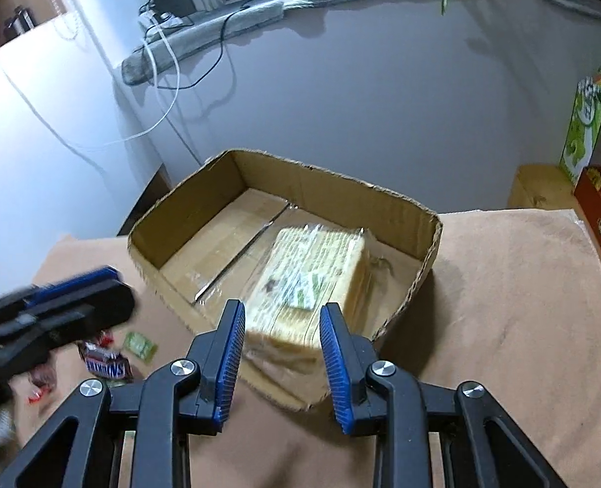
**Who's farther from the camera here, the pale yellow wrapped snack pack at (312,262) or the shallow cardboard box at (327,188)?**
shallow cardboard box

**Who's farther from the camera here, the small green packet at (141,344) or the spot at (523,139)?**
spot at (523,139)

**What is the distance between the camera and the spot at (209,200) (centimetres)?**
34.7

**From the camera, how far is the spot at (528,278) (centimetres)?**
21.1

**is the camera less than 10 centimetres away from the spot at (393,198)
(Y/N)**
N.

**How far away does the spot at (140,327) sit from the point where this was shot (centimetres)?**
28.0

